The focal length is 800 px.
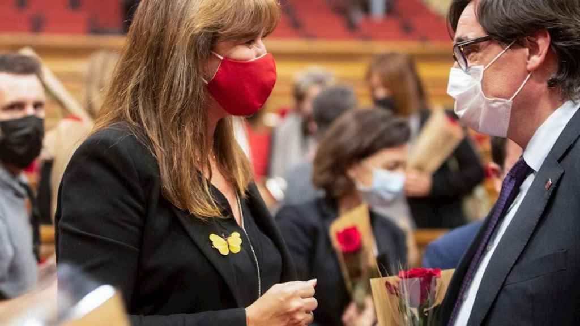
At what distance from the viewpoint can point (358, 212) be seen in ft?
10.4

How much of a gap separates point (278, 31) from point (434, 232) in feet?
17.7

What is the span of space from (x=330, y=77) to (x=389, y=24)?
4.03 m

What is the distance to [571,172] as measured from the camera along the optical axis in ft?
6.11

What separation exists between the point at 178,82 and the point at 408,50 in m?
6.93

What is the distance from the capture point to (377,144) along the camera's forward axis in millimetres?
3676

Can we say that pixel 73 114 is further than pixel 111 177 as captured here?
Yes

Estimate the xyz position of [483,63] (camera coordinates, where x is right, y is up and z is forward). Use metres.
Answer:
(0.49, 0.25, 2.03)

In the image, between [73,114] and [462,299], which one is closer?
[462,299]

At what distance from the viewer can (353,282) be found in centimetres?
319

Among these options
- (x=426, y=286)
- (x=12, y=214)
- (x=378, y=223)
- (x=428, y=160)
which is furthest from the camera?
(x=428, y=160)

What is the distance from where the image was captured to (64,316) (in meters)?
1.00

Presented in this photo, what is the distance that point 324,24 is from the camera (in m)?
9.62

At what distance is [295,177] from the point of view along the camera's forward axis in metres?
4.41

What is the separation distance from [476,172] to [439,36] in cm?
521

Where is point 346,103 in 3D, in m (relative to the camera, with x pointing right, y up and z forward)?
(0.33, 0.35, 4.75)

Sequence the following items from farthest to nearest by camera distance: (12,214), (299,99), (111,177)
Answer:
(299,99) → (12,214) → (111,177)

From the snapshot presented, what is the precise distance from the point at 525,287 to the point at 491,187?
15.8ft

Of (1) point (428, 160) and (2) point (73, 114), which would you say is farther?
(1) point (428, 160)

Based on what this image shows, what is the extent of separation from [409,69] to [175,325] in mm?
3651

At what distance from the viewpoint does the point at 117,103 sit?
76.9 inches

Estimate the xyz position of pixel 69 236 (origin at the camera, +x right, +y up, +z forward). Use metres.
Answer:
(-0.48, -0.16, 1.76)

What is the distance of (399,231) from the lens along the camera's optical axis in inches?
140
